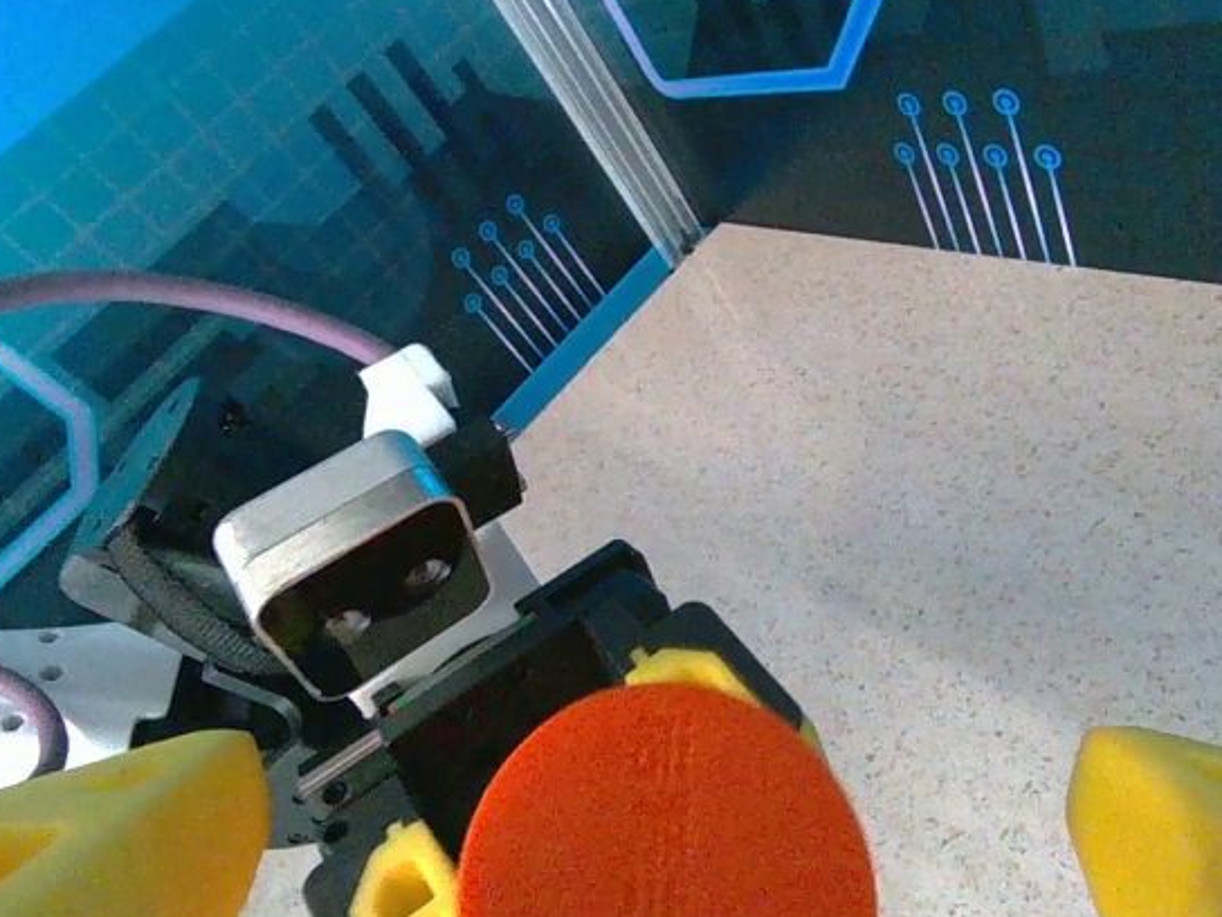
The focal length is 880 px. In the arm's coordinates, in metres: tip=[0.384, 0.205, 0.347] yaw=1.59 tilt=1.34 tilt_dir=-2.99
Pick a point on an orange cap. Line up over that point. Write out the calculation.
Orange cap: at (661, 832)
Where the gripper would land: (727, 831)
Offset right in the image ~ -0.007 m
Offset up in the image ~ 0.000 m
Image right, in the arm's axes = (cos(yaw), sin(yaw)) = (cos(1.59), sin(1.59)) = (-0.019, 1.000)
Image up, in the arm's axes = (-sin(yaw), cos(yaw)) = (-1.000, -0.019)
Move = offset right * image right + offset up * image up = -0.007 * (-0.019, 1.000) + 0.000 * (-1.000, -0.019) = (0.000, -0.007) m
New position = tip + move = (0.384, 0.205) + (0.000, -0.007) = (0.384, 0.198) m
Distance to move = sqrt(0.000**2 + (-0.007)**2) = 0.007 m
Lined up before the move (within 0.02 m)? 0.007 < 0.02, so yes
